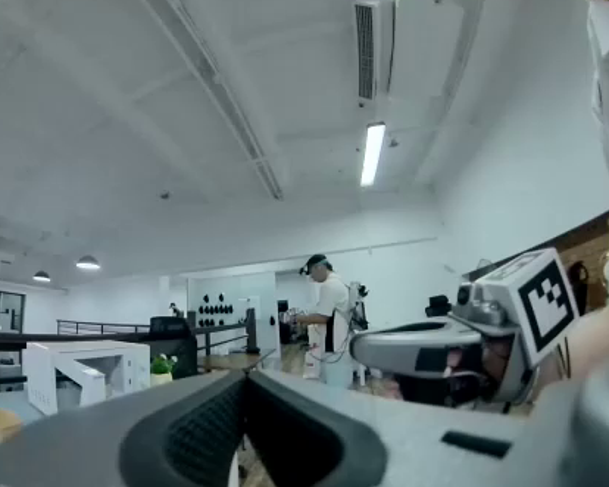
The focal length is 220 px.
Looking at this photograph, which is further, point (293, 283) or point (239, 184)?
point (293, 283)

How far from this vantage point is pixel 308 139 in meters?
3.051

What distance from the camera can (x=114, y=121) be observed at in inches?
77.72

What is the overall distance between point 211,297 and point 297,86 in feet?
17.325

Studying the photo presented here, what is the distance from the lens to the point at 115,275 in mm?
4073

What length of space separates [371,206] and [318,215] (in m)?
1.017

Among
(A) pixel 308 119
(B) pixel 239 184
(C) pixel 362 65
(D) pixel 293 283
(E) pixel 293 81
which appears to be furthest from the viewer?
(D) pixel 293 283

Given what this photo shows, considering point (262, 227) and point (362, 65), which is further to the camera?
point (262, 227)

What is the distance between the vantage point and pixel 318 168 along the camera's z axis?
12.360 feet

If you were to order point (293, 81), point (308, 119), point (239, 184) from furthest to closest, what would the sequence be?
1. point (239, 184)
2. point (308, 119)
3. point (293, 81)

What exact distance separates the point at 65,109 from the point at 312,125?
10.418 ft

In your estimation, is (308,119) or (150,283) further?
(150,283)

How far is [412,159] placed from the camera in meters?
3.578

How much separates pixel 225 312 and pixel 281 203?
10.872ft

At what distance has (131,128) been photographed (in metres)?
2.074

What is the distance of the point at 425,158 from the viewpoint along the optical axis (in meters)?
3.497

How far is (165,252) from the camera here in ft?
13.745

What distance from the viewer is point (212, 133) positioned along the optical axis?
2.723 metres

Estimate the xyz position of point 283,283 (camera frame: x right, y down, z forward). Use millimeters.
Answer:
(-514, 991, 5478)

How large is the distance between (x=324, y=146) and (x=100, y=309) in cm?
628.1

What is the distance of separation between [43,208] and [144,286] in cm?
292.9

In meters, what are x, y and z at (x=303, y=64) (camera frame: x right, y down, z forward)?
(0.080, -1.808, 1.963)

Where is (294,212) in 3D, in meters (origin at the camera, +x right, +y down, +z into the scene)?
(-0.175, -0.596, 4.297)
